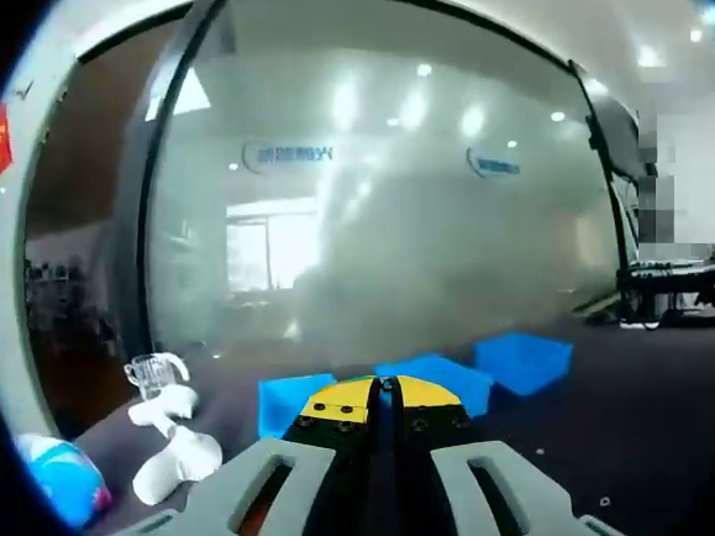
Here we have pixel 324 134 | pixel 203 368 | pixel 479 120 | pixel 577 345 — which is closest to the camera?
pixel 577 345

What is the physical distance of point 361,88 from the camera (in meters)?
0.660

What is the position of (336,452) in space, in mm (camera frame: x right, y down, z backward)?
(-7, 51, -59)

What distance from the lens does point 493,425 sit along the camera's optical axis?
25.1 centimetres

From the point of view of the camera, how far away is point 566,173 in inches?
31.95

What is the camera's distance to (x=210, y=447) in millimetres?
204

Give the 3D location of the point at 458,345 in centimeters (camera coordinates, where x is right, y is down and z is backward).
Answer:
(27.0, 20.9, -64.9)

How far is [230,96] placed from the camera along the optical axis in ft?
1.944

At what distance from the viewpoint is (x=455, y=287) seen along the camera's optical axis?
0.671 meters

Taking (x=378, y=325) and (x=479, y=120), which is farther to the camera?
(x=479, y=120)

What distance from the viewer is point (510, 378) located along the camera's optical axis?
0.321 m

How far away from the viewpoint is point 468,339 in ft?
2.200

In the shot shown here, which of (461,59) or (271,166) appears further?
(461,59)

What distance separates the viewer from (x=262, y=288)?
588 millimetres

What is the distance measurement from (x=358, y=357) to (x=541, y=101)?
134.6 centimetres

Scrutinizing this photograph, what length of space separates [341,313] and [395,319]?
5.35 inches

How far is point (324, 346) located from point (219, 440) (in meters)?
0.361

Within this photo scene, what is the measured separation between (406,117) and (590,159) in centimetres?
110.3

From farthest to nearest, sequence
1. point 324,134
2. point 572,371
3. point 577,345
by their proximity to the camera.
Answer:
point 324,134 > point 577,345 > point 572,371

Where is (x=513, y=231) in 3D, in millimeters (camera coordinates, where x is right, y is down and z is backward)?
(491, -116, -722)

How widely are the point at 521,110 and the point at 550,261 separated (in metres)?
0.640

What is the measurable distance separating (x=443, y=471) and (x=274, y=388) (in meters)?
0.376

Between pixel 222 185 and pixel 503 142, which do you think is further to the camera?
pixel 503 142
